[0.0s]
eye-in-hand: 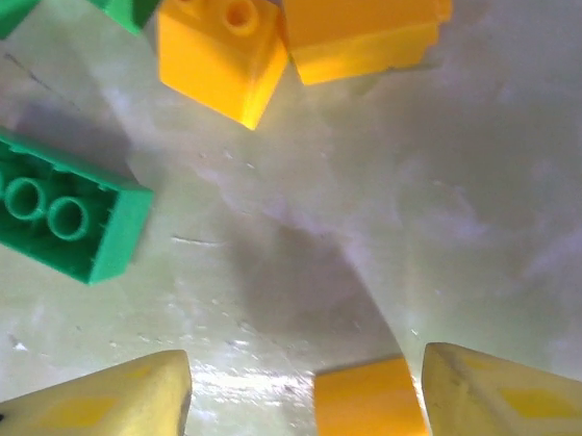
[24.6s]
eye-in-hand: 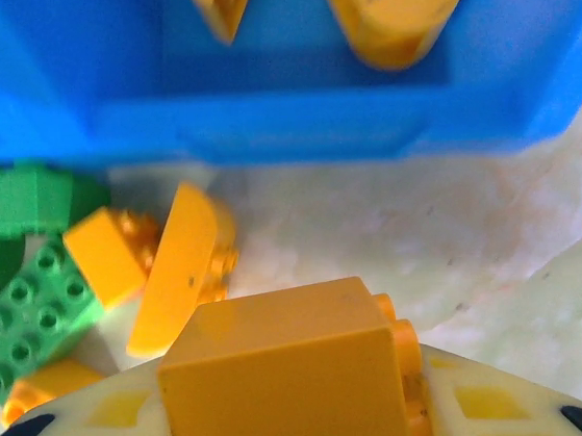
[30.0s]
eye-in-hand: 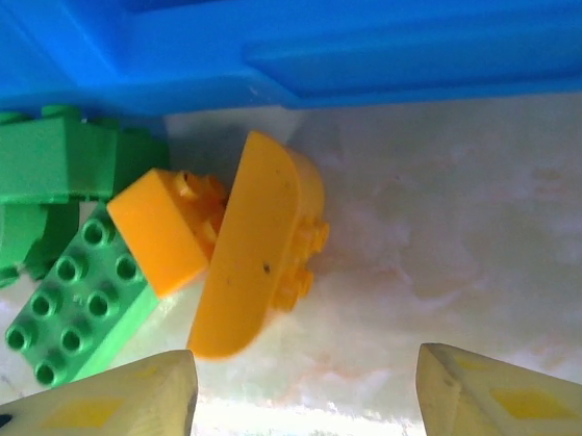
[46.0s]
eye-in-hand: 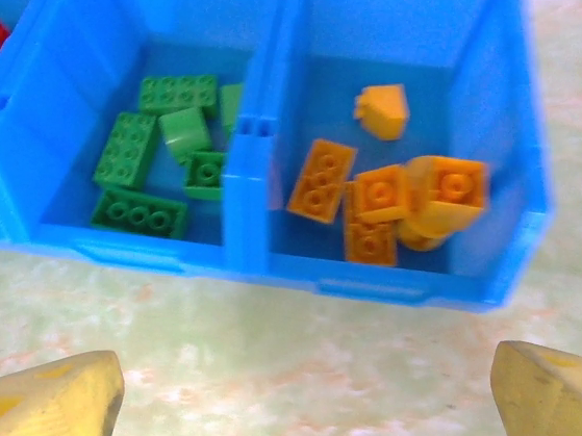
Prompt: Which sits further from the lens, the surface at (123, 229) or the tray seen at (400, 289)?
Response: the surface at (123, 229)

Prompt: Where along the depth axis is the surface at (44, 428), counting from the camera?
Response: about 69mm

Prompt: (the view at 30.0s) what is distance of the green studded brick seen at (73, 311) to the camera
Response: about 135mm

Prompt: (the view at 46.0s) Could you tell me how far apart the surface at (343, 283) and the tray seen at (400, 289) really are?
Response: about 34mm

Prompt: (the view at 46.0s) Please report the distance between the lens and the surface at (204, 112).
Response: about 337mm

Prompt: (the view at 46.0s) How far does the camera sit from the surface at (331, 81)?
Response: about 360mm

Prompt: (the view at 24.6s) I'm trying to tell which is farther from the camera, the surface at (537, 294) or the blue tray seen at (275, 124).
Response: the surface at (537, 294)

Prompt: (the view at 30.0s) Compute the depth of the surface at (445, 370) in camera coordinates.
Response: about 76mm

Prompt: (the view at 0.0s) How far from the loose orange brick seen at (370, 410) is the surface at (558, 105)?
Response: about 111mm

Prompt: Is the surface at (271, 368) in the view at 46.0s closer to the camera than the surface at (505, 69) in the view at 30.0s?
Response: no

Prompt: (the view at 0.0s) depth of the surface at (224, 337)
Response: about 142mm

